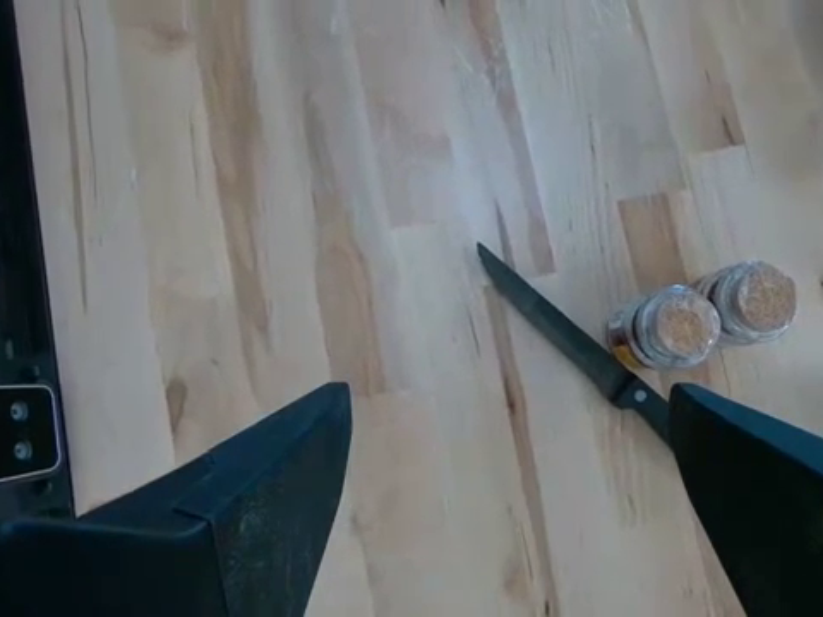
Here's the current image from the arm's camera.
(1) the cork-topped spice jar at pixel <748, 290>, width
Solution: Roughly 36mm.
